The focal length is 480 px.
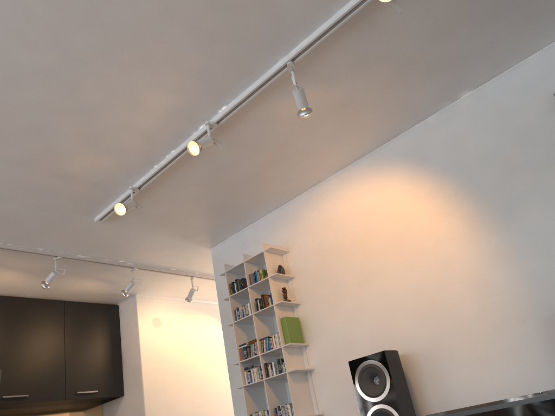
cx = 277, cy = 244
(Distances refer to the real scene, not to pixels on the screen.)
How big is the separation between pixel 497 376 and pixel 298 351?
1447 millimetres

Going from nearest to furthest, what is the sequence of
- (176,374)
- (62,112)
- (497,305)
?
(62,112) → (497,305) → (176,374)

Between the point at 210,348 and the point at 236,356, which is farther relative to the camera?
the point at 210,348

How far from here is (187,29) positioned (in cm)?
226

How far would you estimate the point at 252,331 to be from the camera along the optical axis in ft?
13.4

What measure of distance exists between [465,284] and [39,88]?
2630 mm

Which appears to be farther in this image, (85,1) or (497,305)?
(497,305)

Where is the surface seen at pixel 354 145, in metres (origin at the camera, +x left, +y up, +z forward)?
(-0.55, 0.71, 3.46)

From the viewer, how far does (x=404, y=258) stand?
128 inches

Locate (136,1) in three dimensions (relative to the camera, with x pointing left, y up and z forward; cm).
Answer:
(61, 105, 208)

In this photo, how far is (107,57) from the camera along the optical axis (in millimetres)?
2326

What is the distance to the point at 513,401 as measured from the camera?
2.49 m

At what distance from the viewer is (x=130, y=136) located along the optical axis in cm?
291

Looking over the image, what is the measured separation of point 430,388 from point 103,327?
12.5 feet

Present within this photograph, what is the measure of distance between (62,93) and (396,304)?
2.38 m

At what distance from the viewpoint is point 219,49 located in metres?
2.41

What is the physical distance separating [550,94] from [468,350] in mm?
1578

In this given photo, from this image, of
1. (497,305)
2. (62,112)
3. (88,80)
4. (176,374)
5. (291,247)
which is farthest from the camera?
(176,374)

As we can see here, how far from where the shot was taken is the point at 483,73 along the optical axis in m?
2.98

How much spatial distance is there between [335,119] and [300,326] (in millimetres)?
1585

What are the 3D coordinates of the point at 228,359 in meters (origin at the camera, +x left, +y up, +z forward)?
(0.44, -1.03, 4.26)

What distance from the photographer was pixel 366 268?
345cm

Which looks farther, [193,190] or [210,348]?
[210,348]
